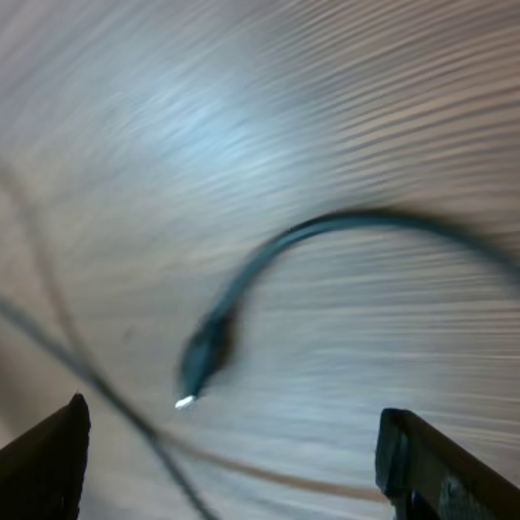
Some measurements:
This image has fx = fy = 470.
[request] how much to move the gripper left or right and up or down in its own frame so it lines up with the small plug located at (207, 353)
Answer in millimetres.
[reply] 15 mm to the left, 58 mm down
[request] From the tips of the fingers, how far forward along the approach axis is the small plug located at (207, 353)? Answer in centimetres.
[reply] 10.6 cm
